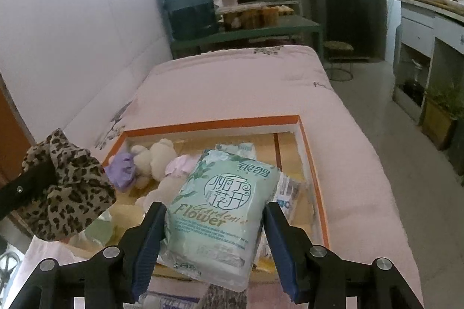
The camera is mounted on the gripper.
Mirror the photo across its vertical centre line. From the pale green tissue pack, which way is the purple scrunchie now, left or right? right
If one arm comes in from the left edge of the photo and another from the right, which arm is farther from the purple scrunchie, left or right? right
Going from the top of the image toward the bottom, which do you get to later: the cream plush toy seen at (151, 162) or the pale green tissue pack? the pale green tissue pack
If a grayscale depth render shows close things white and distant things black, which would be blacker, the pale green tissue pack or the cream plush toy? the cream plush toy
